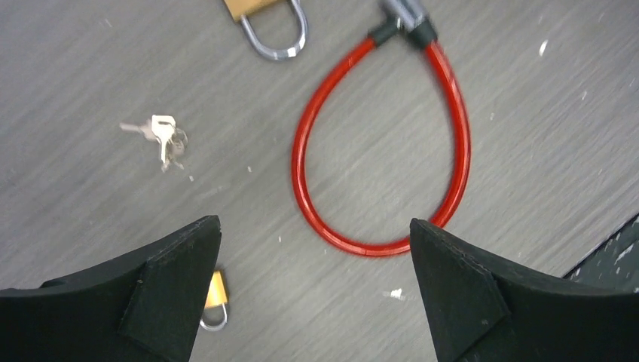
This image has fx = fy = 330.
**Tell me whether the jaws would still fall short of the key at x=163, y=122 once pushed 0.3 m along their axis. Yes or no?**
no

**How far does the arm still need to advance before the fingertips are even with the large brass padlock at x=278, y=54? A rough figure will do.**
about 0.20 m

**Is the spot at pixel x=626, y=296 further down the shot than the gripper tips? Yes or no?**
yes

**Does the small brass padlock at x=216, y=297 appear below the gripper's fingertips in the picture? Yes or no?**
yes

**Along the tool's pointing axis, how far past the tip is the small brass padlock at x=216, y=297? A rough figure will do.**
about 0.03 m

